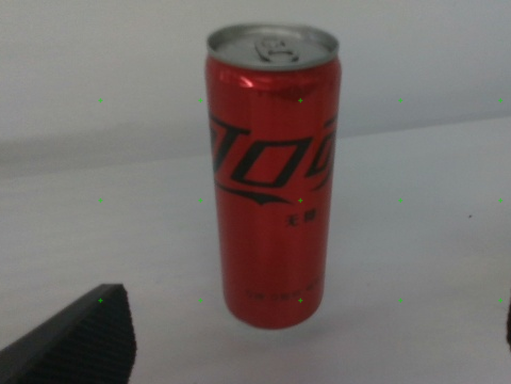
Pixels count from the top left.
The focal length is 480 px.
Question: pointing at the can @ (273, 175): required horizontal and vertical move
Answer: Left 1.5 cm, then up 0.3 cm.

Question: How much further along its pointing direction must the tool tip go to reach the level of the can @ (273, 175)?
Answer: About 8.9 cm.

